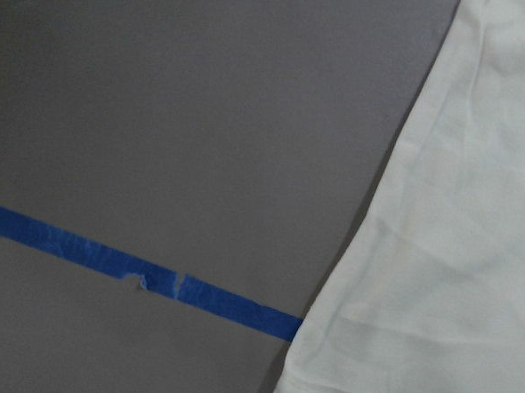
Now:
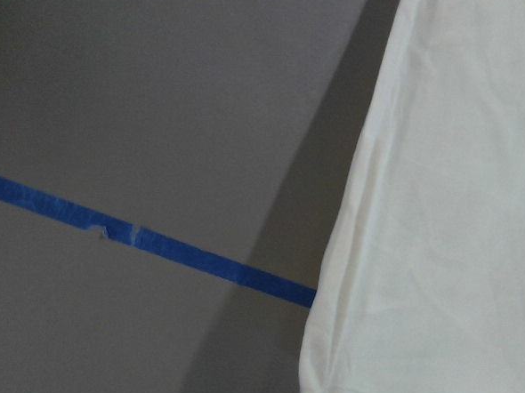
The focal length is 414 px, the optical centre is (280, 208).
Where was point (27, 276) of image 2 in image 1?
[49, 335]
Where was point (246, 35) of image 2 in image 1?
[313, 47]
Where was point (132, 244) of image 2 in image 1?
[175, 297]
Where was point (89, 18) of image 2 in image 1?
[132, 30]
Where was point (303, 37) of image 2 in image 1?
[379, 49]
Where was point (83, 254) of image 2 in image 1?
[116, 309]
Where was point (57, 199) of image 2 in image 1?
[88, 242]
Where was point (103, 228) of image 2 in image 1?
[141, 277]
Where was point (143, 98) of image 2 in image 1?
[192, 122]
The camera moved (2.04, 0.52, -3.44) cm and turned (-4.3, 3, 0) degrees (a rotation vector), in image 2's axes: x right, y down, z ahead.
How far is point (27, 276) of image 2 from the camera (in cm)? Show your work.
Same point in image 1: (49, 335)
Lens distortion: small
Corrected for the turn = (49, 335) rotated by (4.3, -3, 0) degrees = (25, 305)
Disparity in y = 305 - 276 = 29 px
Pixels from centre = 305 - 208 = 97 px
Depth = (focal length * move down - pixels from centre * move ahead) / disparity = (414 * 0.52 - 97 * (-3.44)) / 29 = (215.28 - (-333.68)) / 29 = 548.96 / 29 = 18.9 cm
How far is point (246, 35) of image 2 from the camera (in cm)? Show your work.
Same point in image 1: (313, 47)
Lens distortion: small
Corrected for the turn = (313, 47) rotated by (4.3, -3, 0) degrees = (292, 11)
Disparity in x = 292 - 246 = 46 px
Pixels from centre = 292 - 280 = 12 px
Depth = (focal length * move right - pixels from centre * move ahead) / disparity = (414 * 2.04 - 12 * (-3.44)) / 46 = (844.56 - (-41.28)) / 46 = 885.84 / 46 = 19.3 cm
